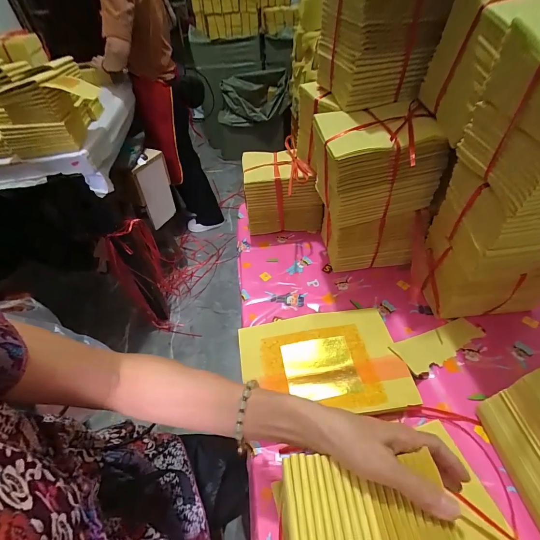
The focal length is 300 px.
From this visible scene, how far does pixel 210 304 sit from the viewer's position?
4.769ft

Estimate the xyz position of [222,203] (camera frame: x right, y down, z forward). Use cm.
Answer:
(-31.9, -44.6, 198.3)

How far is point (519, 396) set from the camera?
32.4 cm

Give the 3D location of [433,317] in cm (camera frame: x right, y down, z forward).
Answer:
(27.3, 8.0, 49.4)

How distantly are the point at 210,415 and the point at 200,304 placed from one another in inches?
46.87

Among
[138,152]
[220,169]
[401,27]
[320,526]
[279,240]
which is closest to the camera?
[320,526]

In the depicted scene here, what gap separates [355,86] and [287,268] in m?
0.319

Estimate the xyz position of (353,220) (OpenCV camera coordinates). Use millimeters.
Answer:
(136, -80, 479)

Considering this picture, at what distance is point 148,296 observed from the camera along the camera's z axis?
1265 millimetres

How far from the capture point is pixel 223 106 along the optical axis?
2.223 meters

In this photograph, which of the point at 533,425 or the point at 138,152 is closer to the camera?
the point at 533,425

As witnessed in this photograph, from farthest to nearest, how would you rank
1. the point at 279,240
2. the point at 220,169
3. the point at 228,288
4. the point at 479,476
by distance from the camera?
the point at 220,169 > the point at 228,288 > the point at 279,240 > the point at 479,476

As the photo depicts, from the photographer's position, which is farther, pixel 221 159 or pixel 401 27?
pixel 221 159

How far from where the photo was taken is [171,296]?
4.855ft

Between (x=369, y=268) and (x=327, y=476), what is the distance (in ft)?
1.309

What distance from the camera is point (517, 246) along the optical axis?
0.336 metres

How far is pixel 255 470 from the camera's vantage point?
36.4 cm

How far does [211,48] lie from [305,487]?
2.452 metres

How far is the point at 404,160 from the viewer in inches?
15.69

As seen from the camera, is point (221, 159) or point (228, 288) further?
point (221, 159)

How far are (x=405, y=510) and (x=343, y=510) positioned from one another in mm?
51

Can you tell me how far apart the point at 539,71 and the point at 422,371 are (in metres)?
0.360

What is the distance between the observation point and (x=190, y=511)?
0.472 metres
